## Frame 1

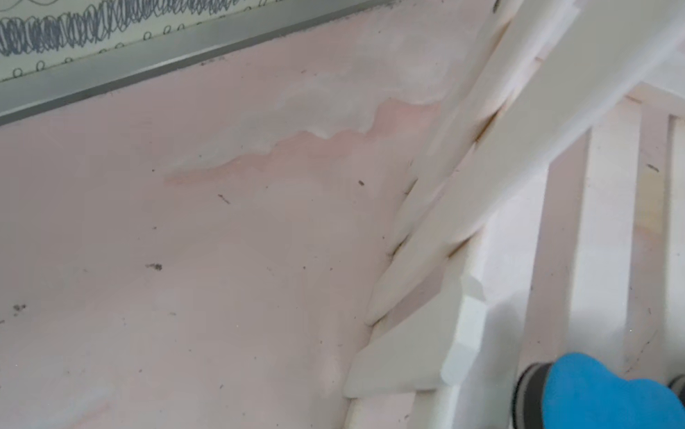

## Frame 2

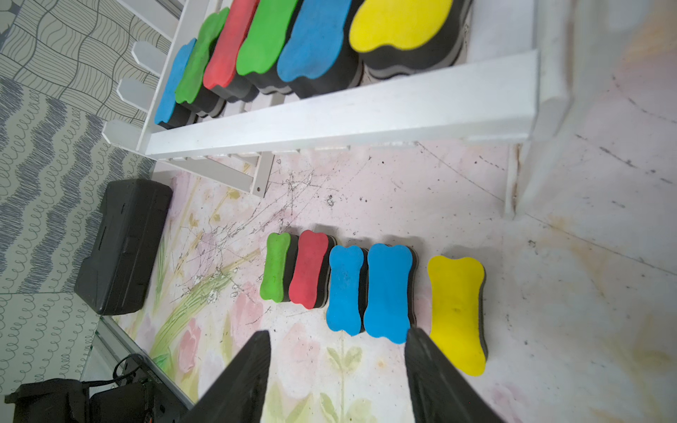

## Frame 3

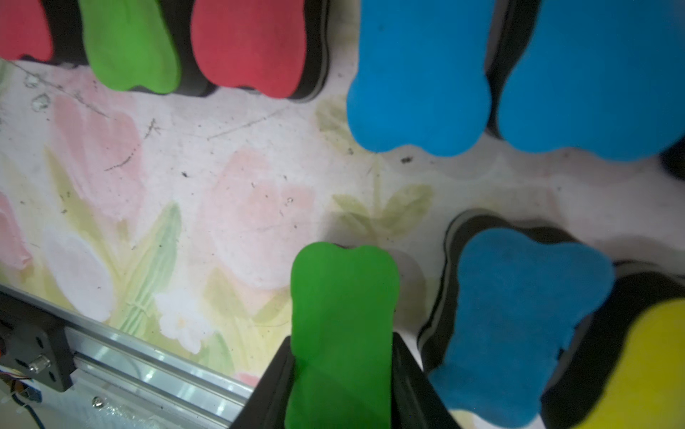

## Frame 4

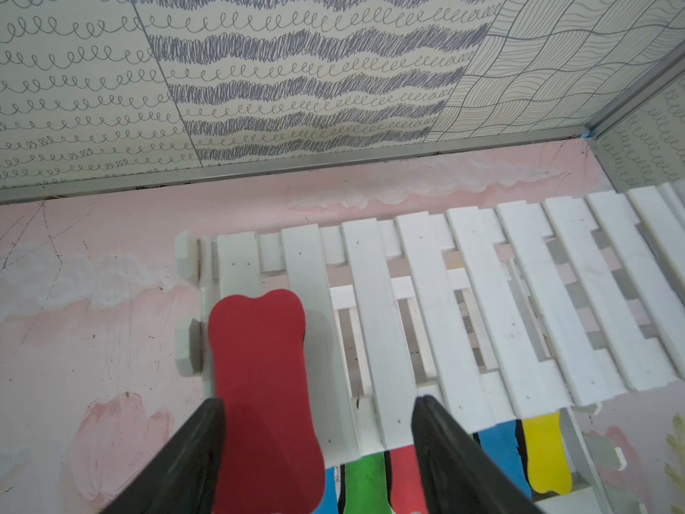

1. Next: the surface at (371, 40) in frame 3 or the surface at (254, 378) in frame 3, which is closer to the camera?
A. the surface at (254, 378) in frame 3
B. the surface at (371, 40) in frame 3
B
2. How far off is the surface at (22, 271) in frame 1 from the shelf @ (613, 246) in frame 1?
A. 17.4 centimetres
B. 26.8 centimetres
B
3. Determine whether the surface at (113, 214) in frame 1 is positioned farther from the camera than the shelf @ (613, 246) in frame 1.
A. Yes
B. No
A
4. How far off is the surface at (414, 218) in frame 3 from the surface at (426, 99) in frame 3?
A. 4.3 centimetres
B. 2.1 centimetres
A
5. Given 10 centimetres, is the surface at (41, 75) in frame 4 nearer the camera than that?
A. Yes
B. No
B
